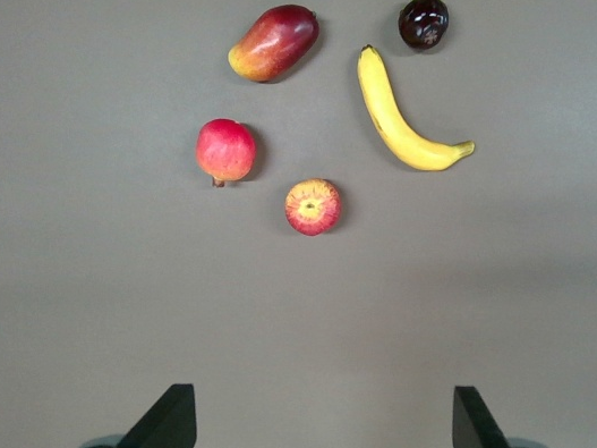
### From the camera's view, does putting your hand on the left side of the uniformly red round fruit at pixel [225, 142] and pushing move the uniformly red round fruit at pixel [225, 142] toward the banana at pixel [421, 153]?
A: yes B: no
A: yes

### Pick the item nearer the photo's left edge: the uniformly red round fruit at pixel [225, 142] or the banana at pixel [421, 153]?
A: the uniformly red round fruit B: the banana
A: the uniformly red round fruit

